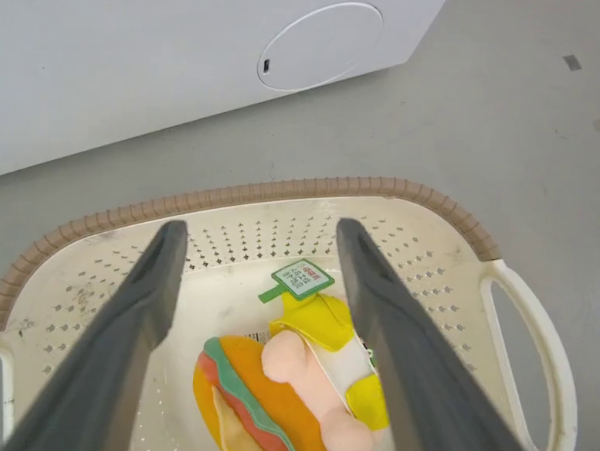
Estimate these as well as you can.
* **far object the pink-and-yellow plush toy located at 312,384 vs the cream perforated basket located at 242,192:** pink-and-yellow plush toy
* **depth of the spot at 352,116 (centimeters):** 41.7
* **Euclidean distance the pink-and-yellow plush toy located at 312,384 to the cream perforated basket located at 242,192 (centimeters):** 14.6
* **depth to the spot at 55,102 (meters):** 0.267
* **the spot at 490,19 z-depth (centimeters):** 46.3
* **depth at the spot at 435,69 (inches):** 17.3
